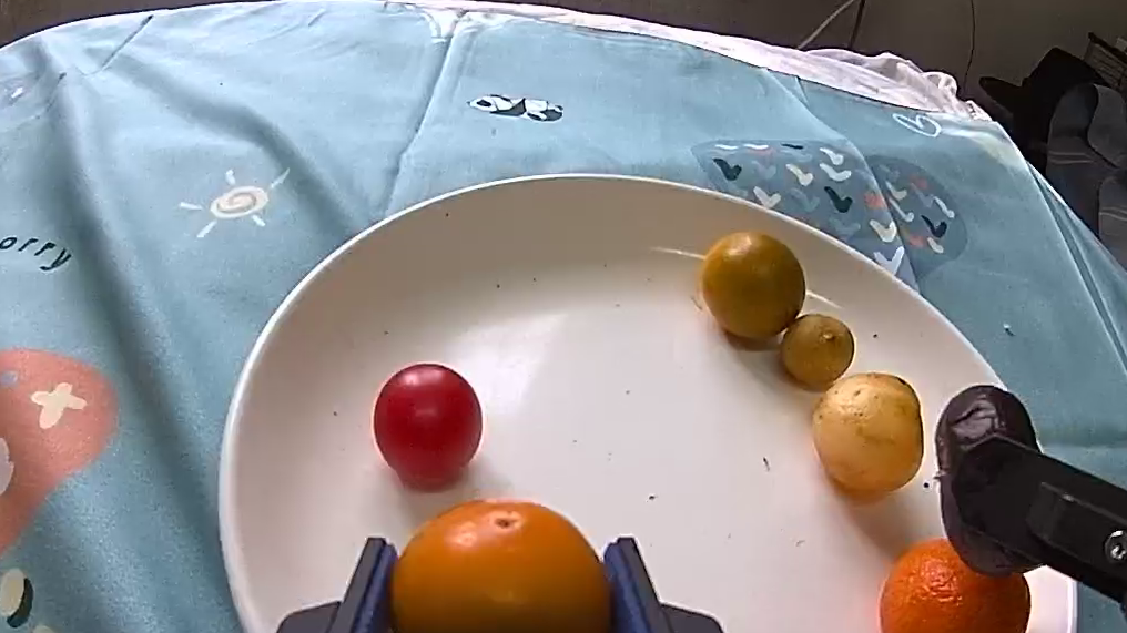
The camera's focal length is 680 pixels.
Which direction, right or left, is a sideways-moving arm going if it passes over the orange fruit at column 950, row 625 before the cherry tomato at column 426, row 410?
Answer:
Left.
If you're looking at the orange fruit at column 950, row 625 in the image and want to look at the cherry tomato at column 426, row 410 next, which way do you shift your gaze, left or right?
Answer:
Left.
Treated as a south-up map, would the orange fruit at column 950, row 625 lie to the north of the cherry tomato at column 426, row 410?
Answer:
Yes.
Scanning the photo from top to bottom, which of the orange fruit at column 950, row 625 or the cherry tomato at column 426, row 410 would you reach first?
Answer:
The cherry tomato.
